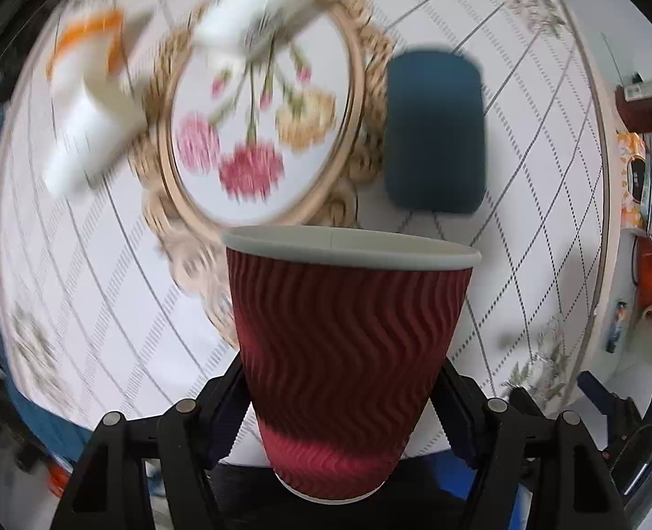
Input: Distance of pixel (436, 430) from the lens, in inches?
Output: 9.4
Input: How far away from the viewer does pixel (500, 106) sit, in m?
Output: 0.180
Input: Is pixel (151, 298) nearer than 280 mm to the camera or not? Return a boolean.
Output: true
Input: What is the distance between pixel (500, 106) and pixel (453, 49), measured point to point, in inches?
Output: 2.6
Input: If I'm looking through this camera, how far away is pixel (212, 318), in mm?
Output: 209
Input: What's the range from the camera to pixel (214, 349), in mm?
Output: 213
